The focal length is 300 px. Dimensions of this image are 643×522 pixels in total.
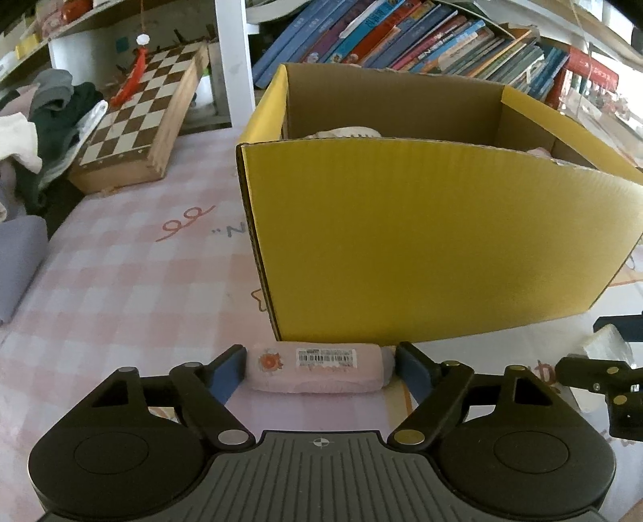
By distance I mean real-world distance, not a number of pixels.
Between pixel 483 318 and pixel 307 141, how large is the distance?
0.13m

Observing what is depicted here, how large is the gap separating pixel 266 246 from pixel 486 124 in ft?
0.95

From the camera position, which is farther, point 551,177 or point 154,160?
point 154,160

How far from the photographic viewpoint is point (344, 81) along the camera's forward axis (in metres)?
0.23

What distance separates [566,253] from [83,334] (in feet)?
1.00

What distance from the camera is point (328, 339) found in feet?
0.49

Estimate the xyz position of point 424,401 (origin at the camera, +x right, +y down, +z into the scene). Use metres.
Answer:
(0.028, 0.035, 0.075)

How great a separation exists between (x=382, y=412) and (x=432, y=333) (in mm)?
51

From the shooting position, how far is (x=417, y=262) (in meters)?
0.11

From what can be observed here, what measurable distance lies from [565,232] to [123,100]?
50.4cm

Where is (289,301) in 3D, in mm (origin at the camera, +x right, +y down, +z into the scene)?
(-14, 10, 124)

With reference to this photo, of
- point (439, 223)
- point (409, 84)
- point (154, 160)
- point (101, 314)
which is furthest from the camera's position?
point (154, 160)

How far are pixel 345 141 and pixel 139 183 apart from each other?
0.34 meters

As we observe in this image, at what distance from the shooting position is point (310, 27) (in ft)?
1.21

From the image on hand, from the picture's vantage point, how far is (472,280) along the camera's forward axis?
122 millimetres

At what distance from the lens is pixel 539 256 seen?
113mm

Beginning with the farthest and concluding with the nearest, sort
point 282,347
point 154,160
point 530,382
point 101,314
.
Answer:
1. point 154,160
2. point 101,314
3. point 282,347
4. point 530,382

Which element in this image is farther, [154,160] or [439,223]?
[154,160]

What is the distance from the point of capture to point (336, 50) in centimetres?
39.6

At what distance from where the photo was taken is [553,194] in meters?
0.09

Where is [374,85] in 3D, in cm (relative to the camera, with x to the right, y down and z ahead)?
(4.7, -17.5, 23.2)

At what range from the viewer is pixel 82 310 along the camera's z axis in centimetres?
17.8

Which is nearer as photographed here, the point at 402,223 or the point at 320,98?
the point at 402,223
